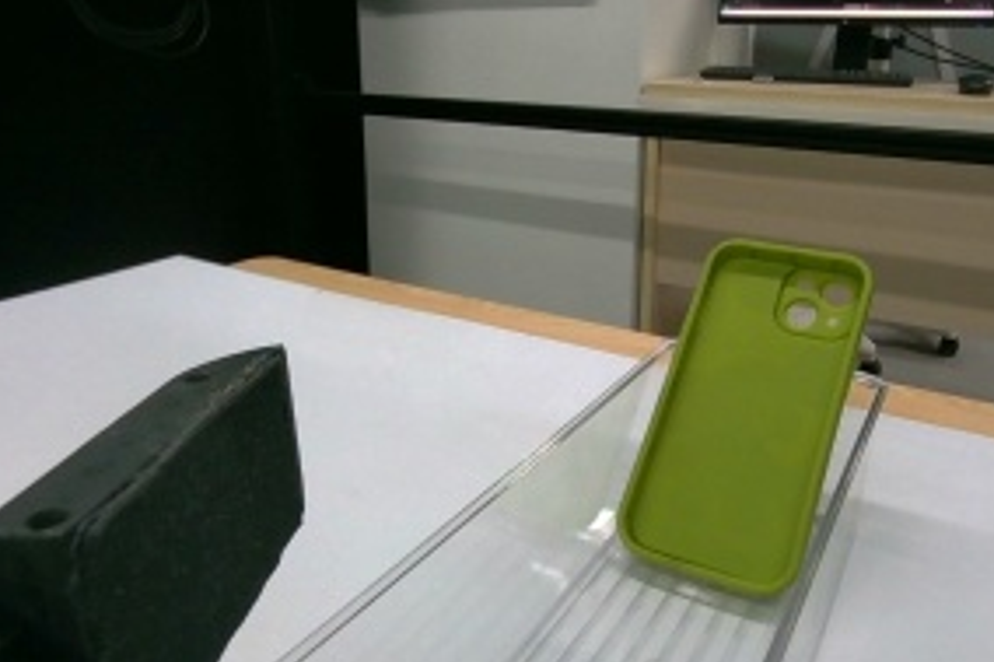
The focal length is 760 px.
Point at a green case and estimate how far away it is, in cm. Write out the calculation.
Location: (747, 415)
Edge pixels: (696, 578), (805, 249)
Size in pixels = √((805 - 696)² + (578 - 249)²) = 347 px
Physical size ≈ 15.3 cm
Distance = focal length × physical size / size in pixels = 760 × 15.3 / 347 = 33.5 cm
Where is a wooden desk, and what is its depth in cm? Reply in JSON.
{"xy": [971, 201], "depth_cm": 131.4}
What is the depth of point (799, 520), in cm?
29.5
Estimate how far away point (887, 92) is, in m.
1.396
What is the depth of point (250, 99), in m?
1.586
